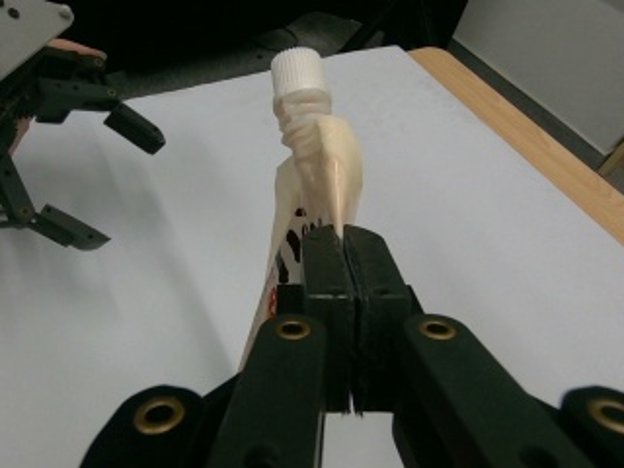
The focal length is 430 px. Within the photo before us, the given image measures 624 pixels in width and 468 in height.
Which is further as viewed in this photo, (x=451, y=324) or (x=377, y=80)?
(x=377, y=80)

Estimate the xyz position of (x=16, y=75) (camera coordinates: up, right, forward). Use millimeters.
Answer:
(86, -161, 224)

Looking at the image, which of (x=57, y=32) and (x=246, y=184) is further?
(x=246, y=184)

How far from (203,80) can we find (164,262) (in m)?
1.298

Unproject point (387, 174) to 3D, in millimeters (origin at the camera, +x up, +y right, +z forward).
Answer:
(55, 69, 395)

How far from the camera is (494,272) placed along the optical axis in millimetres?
342

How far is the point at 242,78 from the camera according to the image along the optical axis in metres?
0.460

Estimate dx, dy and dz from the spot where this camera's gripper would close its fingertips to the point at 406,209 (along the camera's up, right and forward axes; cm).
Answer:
(2.8, 7.6, 26.0)

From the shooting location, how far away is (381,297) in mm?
78

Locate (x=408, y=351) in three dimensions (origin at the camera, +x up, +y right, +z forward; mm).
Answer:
(-19, 15, 67)

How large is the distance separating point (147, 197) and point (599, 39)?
1.416 metres

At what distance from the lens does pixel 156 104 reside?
0.419 m

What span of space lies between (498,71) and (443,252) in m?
1.470

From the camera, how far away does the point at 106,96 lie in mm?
284

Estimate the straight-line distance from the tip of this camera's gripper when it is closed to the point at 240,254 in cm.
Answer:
22.1

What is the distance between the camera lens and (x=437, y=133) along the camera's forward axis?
440 millimetres

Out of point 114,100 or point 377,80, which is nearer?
point 114,100

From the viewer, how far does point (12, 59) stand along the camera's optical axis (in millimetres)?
203

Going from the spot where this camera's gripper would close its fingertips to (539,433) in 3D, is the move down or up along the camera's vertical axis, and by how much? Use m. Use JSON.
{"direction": "down", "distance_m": 0.016}

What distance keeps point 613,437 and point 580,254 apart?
0.365m

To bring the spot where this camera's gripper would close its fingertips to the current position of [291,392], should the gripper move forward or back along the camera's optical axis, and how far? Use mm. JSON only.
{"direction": "back", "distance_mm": 57}

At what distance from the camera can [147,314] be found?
0.939ft

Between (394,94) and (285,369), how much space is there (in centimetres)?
46.0

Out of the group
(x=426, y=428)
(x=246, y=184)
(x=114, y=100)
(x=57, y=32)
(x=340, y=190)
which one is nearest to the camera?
(x=426, y=428)

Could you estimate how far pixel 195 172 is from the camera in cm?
37.1

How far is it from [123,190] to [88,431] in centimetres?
18.9

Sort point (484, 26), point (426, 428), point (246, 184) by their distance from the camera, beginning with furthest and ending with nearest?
1. point (484, 26)
2. point (246, 184)
3. point (426, 428)
